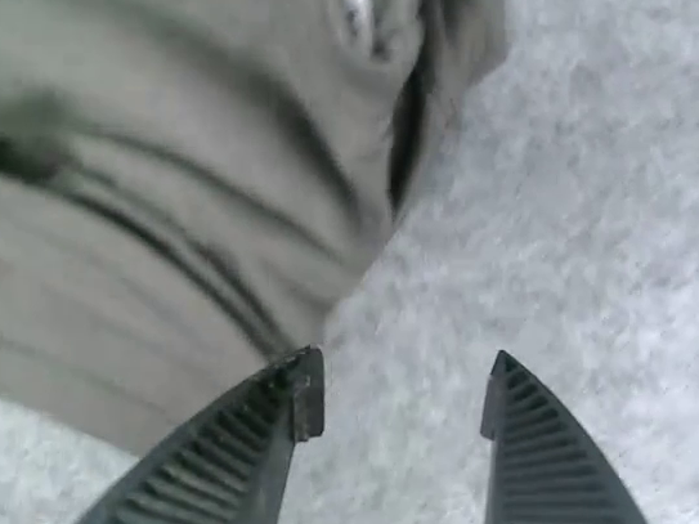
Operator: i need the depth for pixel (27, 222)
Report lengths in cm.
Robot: 16.9 centimeters
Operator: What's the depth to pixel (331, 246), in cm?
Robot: 17.3 centimeters
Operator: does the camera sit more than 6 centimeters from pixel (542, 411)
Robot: yes
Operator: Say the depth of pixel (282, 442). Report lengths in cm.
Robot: 10.9 centimeters
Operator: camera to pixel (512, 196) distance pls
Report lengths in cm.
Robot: 17.5 centimeters
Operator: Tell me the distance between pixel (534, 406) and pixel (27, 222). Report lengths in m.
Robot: 0.145 meters
